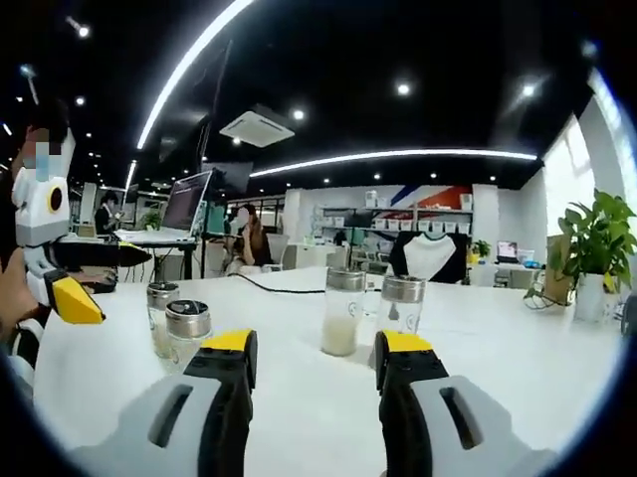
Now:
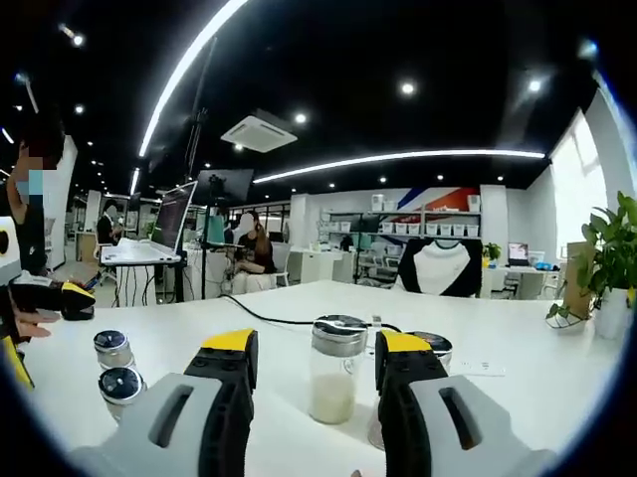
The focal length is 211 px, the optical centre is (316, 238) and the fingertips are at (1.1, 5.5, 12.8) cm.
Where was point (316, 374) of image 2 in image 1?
[326, 316]
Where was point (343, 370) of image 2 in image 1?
[348, 313]
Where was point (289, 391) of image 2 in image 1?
[300, 336]
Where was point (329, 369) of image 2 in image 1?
[338, 312]
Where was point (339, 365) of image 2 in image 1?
[345, 309]
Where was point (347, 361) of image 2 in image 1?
[351, 306]
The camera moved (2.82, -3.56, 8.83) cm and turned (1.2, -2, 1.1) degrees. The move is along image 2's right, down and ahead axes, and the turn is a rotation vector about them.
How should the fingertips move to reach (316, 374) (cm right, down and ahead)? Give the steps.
In image 1: (326, 316)
Lens distortion: too large to triangulate
Depth by eye: about 17.5 cm
Right of the camera: about 0.0 cm
Down from the camera: about 13.3 cm
From the fingertips = (right, down, depth) - fingertips = (0.0, 13.3, 17.5) - (1.1, 5.5, 12.8) = (-1.1, 7.8, 4.7) cm
Is that point where the fingertips would close? no
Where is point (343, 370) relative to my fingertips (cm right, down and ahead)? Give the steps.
In image 1: (348, 313)
Lens distortion: too large to triangulate
Depth by eye: about 16.5 cm
Right of the camera: about 2.5 cm
Down from the camera: about 12.1 cm
From the fingertips = (right, down, depth) - fingertips = (2.5, 12.1, 16.5) - (1.1, 5.5, 12.8) = (1.4, 6.6, 3.7) cm
Is that point where the fingertips would close? no
